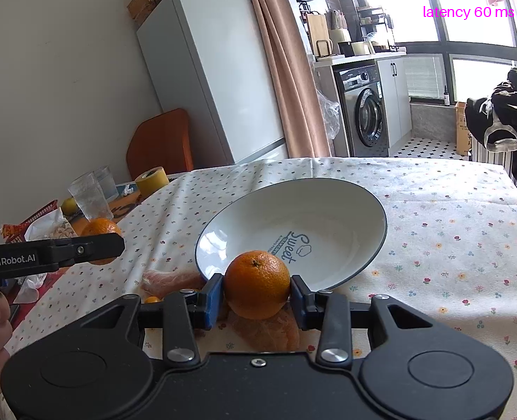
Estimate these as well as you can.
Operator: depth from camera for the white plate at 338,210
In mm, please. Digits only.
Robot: 306
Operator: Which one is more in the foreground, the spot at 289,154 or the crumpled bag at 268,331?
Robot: crumpled bag at 268,331
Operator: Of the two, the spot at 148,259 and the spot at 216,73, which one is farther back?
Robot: spot at 216,73
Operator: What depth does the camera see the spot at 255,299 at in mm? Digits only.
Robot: 120
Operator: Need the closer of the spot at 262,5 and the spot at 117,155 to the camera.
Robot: spot at 262,5
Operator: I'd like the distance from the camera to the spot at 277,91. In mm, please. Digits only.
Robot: 1162
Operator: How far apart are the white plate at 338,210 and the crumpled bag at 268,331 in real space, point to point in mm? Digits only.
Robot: 172
